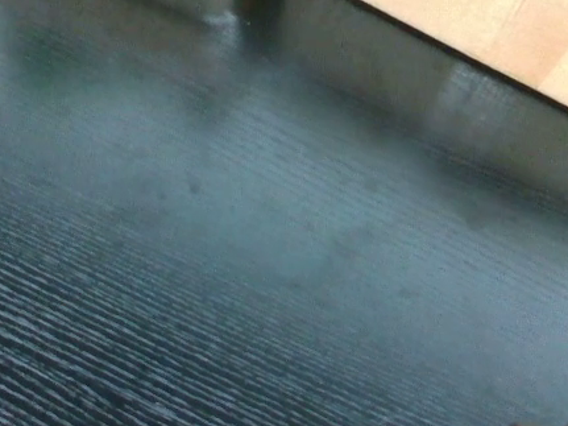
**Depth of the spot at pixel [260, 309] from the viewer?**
Roughly 45.2 cm.

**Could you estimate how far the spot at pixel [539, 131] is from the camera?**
Roughly 51.0 cm.

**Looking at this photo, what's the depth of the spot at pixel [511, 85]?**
Roughly 52.0 cm.

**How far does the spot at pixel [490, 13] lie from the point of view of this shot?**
Roughly 47.8 cm.

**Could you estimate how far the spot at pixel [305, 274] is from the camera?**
Roughly 46.2 cm.

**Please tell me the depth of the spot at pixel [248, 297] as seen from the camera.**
Roughly 45.4 cm.

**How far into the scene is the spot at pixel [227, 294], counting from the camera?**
Roughly 45.4 cm.

